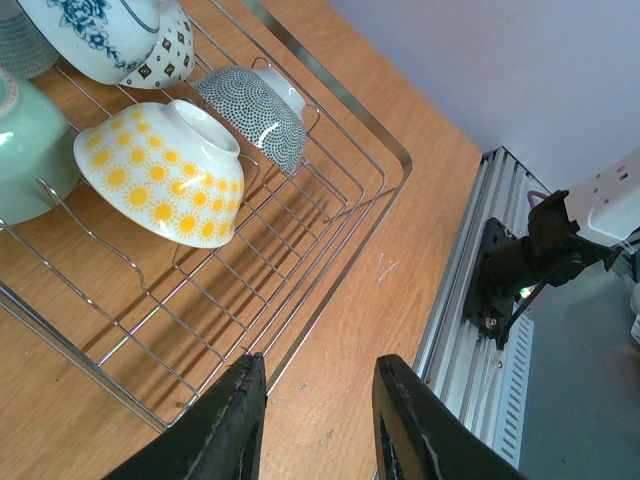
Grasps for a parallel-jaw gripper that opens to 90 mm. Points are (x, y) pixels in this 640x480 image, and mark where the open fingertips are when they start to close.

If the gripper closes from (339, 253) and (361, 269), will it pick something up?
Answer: Yes

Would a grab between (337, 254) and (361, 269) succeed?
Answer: Yes

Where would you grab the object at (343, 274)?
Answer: [[335, 262], [353, 277]]

